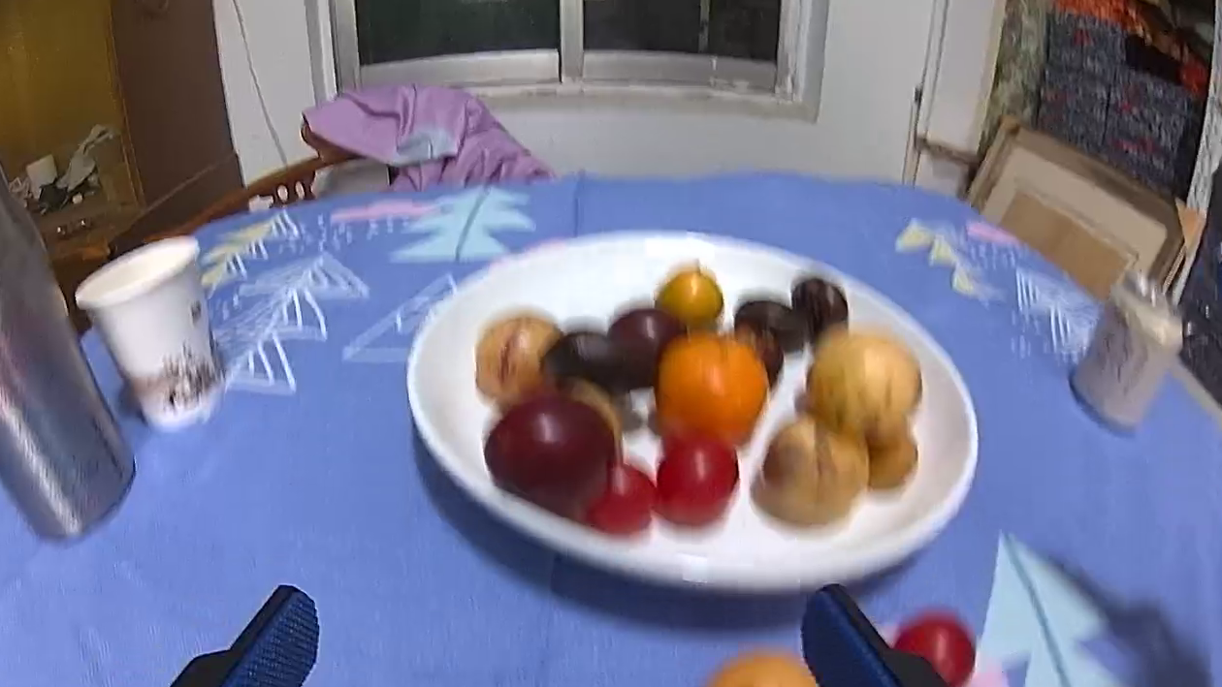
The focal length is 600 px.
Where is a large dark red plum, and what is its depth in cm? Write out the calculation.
Location: (549, 449)
Edge pixels: (498, 421), (611, 477)
Size in the image = √((611 - 498)² + (477 - 421)²) = 126 px
Actual size ≈ 3.9 cm
Depth = focal length · actual size / size in the image = 600 · 3.9 / 126 = 18.6 cm
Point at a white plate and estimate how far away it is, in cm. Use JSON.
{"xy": [908, 536], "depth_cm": 17.0}
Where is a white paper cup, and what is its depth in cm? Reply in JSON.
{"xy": [156, 332], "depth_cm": 24.3}
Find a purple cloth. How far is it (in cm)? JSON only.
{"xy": [423, 134], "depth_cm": 95.3}
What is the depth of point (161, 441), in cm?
27.0
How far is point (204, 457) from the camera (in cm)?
26.0
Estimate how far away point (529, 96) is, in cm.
120.8
